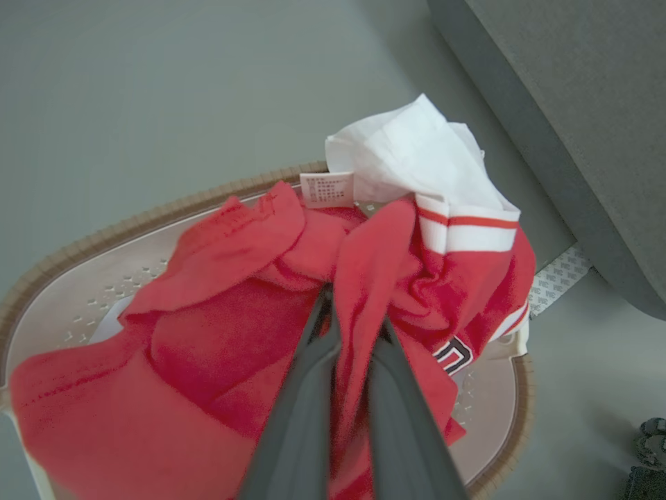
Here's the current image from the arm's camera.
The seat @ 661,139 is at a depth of 25.8 cm.
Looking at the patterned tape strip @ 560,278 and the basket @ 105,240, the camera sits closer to the basket.
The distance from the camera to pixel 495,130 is 44.4 cm.
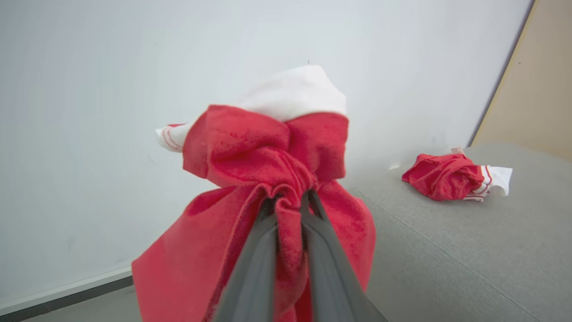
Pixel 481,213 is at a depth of 44.5 cm.
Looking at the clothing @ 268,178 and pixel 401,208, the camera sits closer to the clothing @ 268,178.
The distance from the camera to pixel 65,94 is 36.6 cm.
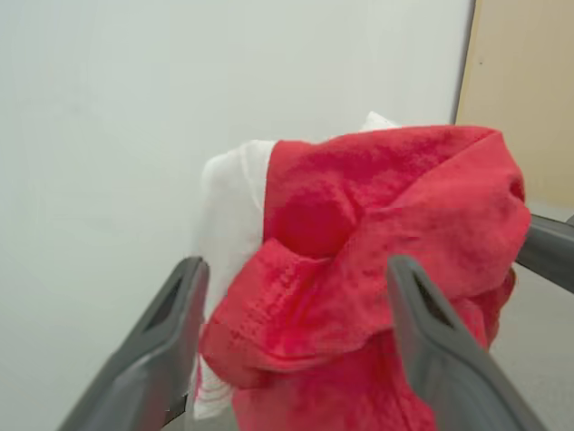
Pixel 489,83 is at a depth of 154.1 cm.
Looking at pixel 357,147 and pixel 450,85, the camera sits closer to pixel 357,147.
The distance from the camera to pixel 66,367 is 64.9 cm.
